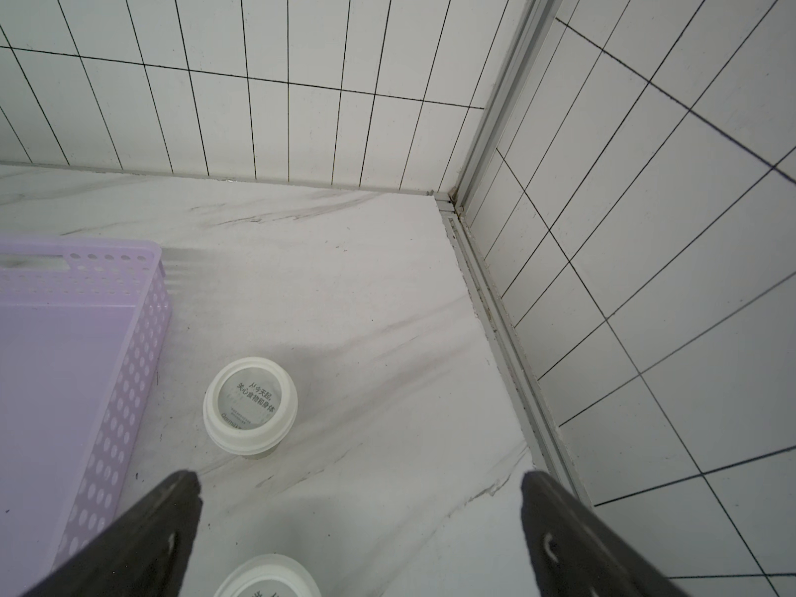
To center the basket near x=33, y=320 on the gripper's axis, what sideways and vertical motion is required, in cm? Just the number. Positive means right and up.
(-34.3, -8.6)
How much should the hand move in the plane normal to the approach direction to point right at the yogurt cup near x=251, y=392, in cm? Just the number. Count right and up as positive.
(-9.1, -10.0)
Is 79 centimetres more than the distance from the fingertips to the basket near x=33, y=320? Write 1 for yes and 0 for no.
1
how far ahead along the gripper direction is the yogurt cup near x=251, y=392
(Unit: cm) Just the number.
15.1
